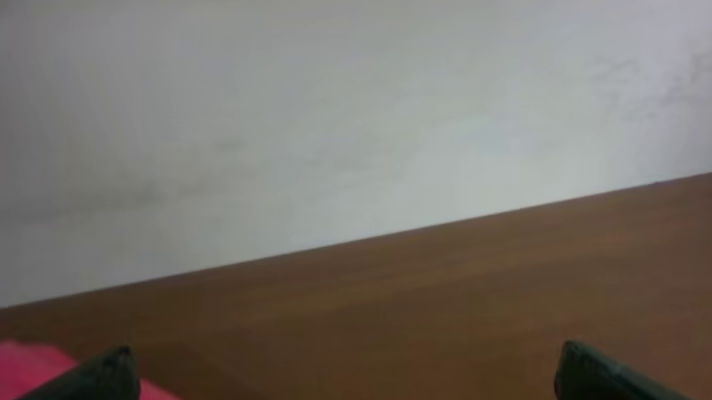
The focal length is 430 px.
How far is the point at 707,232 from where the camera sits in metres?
0.545

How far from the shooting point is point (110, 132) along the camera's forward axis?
20.66 inches

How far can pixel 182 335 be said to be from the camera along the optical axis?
0.481 meters

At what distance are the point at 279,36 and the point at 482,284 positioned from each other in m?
0.377

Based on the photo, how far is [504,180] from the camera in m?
0.646

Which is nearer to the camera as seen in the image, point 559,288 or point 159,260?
point 559,288

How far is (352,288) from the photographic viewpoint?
524 millimetres

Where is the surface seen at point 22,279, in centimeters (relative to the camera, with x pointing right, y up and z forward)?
(-45.3, -10.8, 57.3)

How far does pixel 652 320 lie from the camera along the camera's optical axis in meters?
0.416

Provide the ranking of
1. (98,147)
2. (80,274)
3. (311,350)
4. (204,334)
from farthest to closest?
(80,274)
(98,147)
(204,334)
(311,350)

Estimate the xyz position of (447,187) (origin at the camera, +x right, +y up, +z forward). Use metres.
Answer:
(0.133, 0.018, 0.633)

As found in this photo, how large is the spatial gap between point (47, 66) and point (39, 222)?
200 millimetres

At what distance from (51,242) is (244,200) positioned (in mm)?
259

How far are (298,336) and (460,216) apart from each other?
320 mm

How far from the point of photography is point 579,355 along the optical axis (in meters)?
0.086

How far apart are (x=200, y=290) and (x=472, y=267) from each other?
0.351 metres

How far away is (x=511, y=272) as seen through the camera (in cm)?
51.8

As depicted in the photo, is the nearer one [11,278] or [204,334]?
[204,334]

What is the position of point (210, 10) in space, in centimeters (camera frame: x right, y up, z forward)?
(-16.7, 21.6, 49.5)

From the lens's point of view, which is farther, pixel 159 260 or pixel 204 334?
pixel 159 260

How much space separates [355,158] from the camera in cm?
59.2

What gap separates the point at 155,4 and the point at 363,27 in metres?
0.238

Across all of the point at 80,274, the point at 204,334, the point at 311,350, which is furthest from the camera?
the point at 80,274
